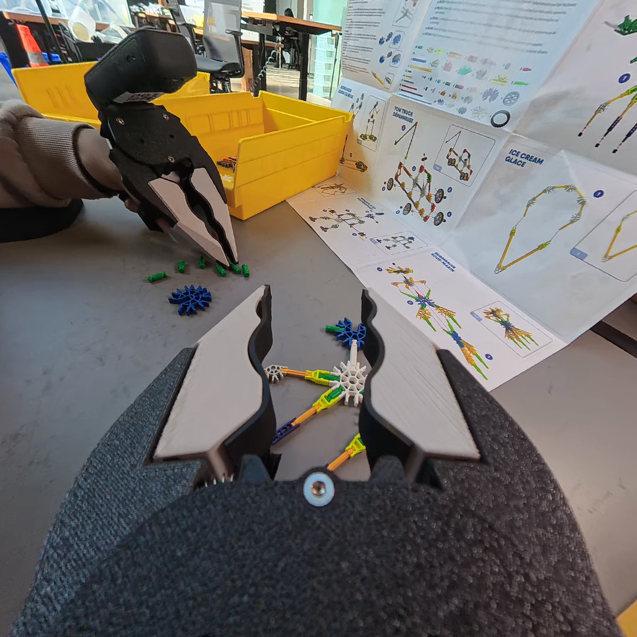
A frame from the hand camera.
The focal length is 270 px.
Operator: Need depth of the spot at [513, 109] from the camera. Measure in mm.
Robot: 287
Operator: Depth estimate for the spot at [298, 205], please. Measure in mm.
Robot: 429
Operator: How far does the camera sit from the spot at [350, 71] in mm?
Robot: 462
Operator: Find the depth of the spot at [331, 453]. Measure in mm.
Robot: 179
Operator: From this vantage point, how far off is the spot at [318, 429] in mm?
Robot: 189
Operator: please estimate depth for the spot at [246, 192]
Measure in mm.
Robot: 349
